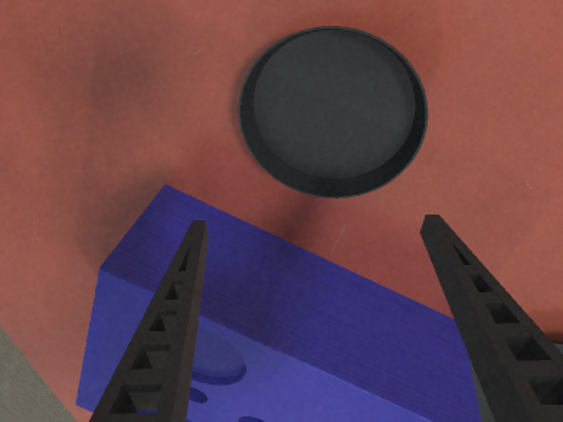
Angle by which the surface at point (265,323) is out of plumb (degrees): 0
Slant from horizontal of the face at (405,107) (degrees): 0
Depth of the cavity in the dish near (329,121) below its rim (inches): 0.4
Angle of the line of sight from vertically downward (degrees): 41
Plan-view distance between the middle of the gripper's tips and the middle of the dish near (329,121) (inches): 0.3
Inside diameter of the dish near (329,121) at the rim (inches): 3.1
